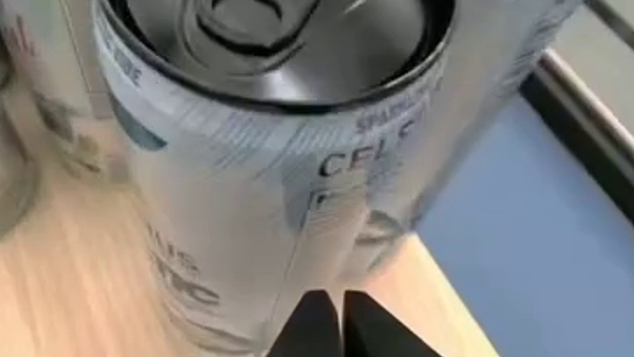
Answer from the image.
farther of pixel (545, 291) and pixel (412, 172) ... pixel (545, 291)
pixel (631, 77) distance from viewpoint ... 1633 mm
Distance (pixel (214, 256), pixel (615, 216)) ... 275 mm
